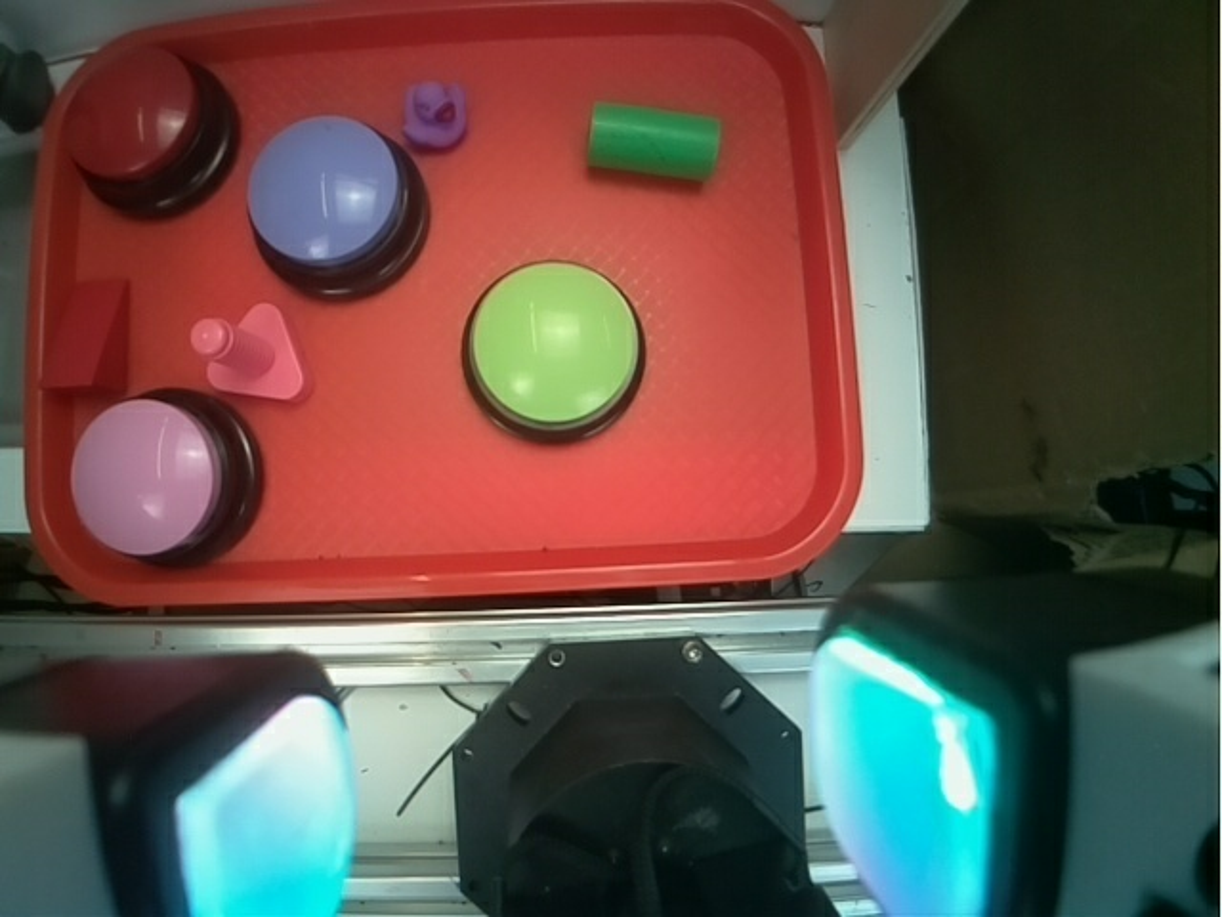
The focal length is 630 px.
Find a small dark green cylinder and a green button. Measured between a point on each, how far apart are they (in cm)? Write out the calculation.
Small dark green cylinder: at (652, 142), depth ≈ 28.8 cm
Green button: at (550, 346), depth ≈ 27.6 cm
Difference across the image ≈ 10.9 cm
Depth difference = 28.8 - 27.6 = 1.2 cm
Total distance = √(difference across the image² + depth difference²) = √(10.9² + 1.2²) = 11.0 cm
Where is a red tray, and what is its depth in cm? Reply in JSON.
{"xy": [573, 535], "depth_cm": 29.7}
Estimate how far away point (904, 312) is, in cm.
31.6
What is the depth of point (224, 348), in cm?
25.2
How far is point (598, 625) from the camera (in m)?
0.283
